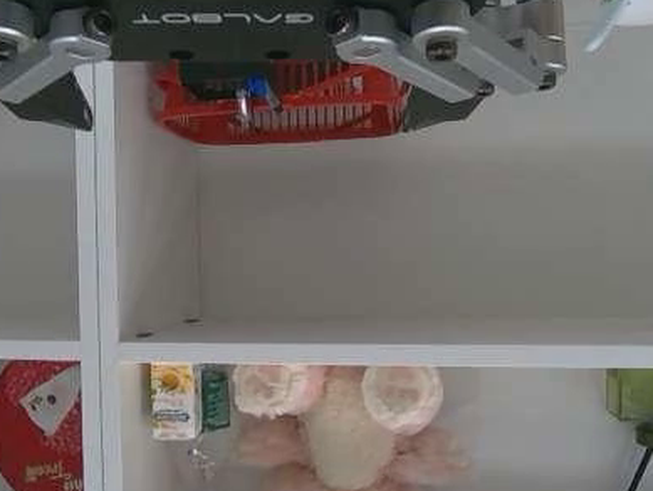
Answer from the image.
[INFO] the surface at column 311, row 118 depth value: 78 cm
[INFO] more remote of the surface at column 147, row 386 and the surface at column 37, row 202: the surface at column 37, row 202
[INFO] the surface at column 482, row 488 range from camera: 76 cm
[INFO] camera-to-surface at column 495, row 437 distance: 76 cm
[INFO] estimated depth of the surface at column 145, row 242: 64 cm
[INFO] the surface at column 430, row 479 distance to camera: 67 cm
